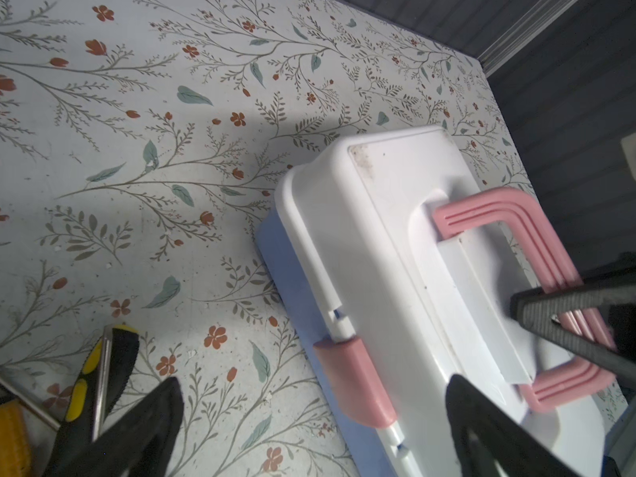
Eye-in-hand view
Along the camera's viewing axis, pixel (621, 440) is 16.6 in out.
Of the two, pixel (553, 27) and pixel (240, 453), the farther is pixel (553, 27).
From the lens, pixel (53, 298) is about 6.8 in away.
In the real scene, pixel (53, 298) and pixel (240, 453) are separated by 6.4 in, point to point.
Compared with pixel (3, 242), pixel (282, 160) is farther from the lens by 4.8 in.
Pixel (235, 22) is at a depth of 12.4 in.
